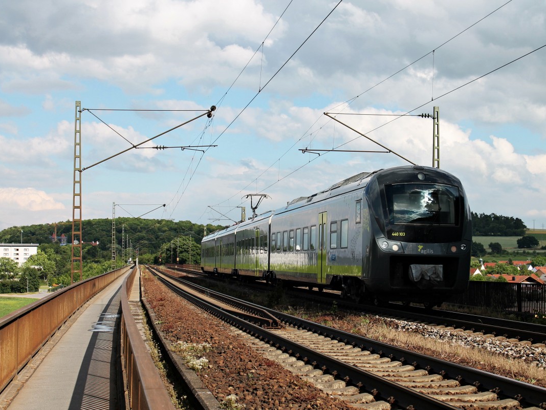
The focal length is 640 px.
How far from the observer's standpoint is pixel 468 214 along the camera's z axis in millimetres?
16029

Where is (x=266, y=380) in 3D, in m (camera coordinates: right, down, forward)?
(-0.09, 2.34, 8.52)

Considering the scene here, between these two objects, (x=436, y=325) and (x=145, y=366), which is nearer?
(x=145, y=366)

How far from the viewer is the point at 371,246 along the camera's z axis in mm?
15710

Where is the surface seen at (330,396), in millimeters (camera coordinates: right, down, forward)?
(697, 2310, 7660)

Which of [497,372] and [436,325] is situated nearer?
[497,372]

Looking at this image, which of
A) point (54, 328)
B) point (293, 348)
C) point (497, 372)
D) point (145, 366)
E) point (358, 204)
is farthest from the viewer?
point (358, 204)

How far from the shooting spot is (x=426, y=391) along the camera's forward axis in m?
7.85

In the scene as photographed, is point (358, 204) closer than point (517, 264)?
Yes

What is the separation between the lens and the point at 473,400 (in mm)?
7409

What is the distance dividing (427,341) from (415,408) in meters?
5.04

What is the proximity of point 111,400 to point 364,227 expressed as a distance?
9664mm

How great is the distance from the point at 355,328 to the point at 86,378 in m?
6.57

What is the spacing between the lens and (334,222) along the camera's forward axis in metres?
19.4

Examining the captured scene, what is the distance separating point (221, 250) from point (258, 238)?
14.7 m

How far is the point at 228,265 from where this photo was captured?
43.2m

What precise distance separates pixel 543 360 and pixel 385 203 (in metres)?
6.37

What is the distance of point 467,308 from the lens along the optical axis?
18.6 m

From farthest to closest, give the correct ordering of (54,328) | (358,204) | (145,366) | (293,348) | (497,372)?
(358,204) → (54,328) → (293,348) → (497,372) → (145,366)

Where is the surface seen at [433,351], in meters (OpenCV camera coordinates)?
(2.70, 2.46, 10.67)

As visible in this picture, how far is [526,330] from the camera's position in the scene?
1307cm

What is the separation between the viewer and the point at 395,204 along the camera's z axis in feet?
51.3

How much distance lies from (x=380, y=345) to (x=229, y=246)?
3260 centimetres
